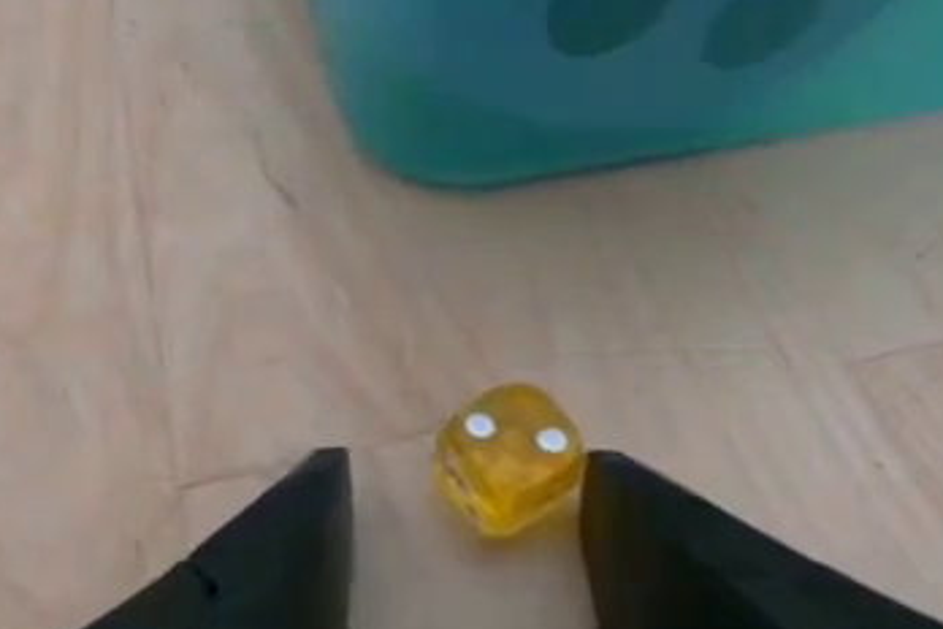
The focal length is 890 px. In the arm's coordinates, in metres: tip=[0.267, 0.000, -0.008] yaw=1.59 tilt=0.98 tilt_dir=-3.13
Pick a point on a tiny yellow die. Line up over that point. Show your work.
Tiny yellow die: pixel (508, 456)
Going straight down, the gripper lands at: (464, 495)
Gap right in the image ≈ 0.006 m
Gap up in the image ≈ 0.004 m
Image right, in the arm's axes = (cos(yaw), sin(yaw)) = (cos(1.59), sin(1.59)) = (-0.019, 1.000)
Image up, in the arm's axes = (-sin(yaw), cos(yaw)) = (-1.000, -0.019)
Move = gap right × image right + gap up × image up = 0.006 × (-0.019, 1.000) + 0.004 × (-1.000, -0.019) = (-0.004, 0.006) m
New position = tip + move = (0.267, 0.000) + (-0.004, 0.006) = (0.263, 0.006) m
Length of the move = √((-0.004)² + 0.006²) = 0.007 m
Lined up already (within 0.02 m)? 0.007 < 0.02, so yes
